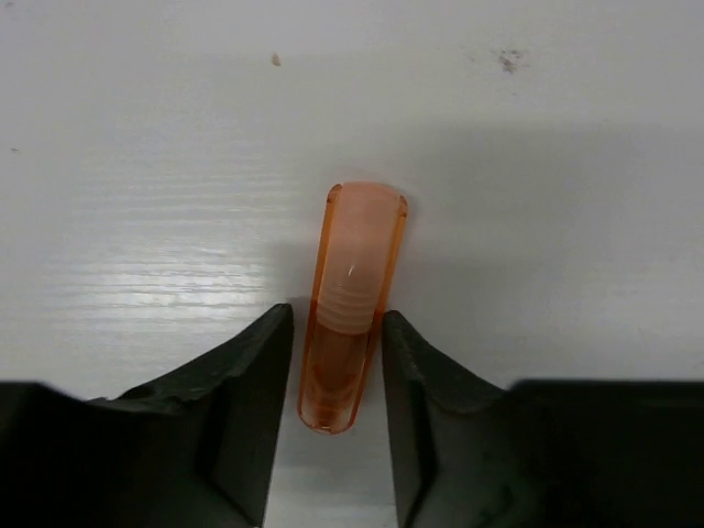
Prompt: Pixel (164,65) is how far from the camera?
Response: 15 cm

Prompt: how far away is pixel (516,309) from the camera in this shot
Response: 15 cm

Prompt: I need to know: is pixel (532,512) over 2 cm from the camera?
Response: Yes

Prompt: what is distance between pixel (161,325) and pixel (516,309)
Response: 13 cm

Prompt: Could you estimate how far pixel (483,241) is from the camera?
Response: 15 cm

